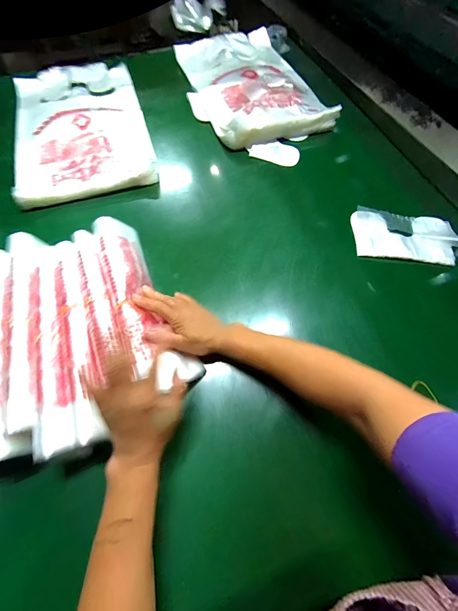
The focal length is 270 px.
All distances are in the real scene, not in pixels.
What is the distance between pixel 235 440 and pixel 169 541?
0.453 ft

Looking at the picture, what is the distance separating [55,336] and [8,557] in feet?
0.93

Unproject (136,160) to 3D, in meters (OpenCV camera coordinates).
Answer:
(-0.212, -0.331, 0.609)

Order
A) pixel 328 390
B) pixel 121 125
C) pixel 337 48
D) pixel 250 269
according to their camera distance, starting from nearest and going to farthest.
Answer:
1. pixel 328 390
2. pixel 250 269
3. pixel 121 125
4. pixel 337 48

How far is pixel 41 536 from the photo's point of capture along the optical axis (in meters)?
0.38

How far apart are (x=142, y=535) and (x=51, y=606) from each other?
25.1cm

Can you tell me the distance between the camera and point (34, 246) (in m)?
0.43

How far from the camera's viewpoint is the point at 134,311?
0.39 m

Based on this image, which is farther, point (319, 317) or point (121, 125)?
point (121, 125)

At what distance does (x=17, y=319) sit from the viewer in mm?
367

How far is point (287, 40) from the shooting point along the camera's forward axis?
830 mm

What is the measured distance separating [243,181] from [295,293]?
29.6cm

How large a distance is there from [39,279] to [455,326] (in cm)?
67.7

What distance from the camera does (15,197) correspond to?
52.4cm

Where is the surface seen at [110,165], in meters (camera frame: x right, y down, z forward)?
(-0.263, -0.311, 0.595)

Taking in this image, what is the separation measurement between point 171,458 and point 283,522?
17.0 cm

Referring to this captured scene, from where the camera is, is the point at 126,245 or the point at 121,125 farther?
the point at 121,125

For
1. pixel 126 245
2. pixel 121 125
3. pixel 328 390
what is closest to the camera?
pixel 328 390

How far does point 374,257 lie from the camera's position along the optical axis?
50.7 centimetres

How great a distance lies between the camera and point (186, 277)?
495mm

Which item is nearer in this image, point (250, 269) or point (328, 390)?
point (328, 390)

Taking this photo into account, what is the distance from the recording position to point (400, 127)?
61.7cm

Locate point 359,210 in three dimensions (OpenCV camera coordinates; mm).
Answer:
(274, -199, 559)
